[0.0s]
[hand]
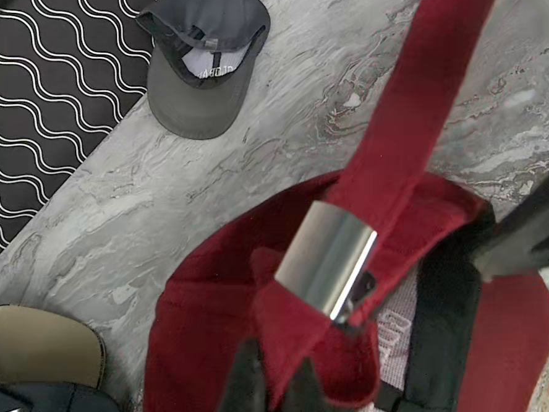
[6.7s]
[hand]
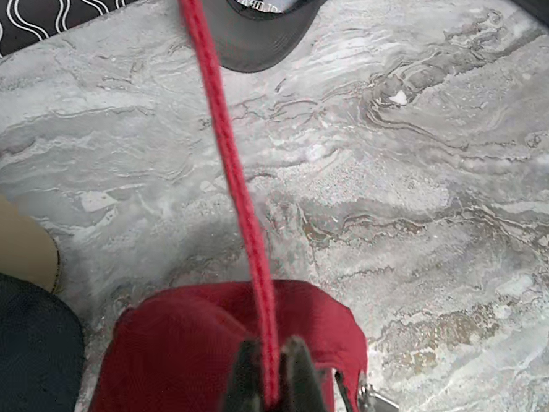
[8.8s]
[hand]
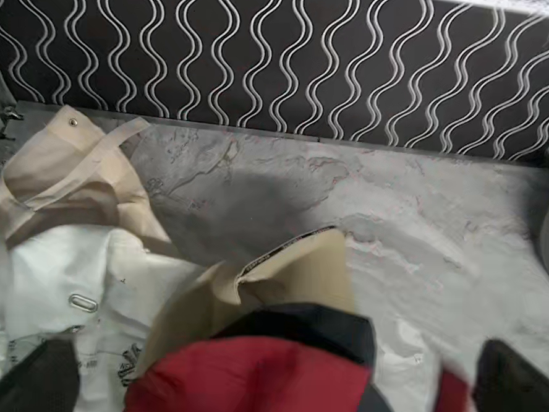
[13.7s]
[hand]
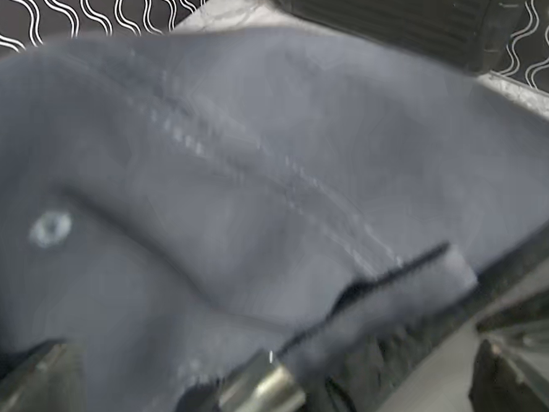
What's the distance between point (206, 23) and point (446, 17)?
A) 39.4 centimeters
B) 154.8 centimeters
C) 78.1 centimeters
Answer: A) 39.4 centimeters
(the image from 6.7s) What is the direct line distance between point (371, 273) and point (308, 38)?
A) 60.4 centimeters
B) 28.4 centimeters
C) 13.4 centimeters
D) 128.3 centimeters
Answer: B) 28.4 centimeters
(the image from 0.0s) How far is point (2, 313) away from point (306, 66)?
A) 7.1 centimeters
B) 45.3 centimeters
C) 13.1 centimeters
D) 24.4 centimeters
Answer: B) 45.3 centimeters
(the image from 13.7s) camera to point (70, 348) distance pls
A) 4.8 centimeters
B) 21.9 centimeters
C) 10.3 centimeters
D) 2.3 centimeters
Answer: C) 10.3 centimeters
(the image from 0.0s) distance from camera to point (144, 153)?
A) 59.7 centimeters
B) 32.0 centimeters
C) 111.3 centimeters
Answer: A) 59.7 centimeters
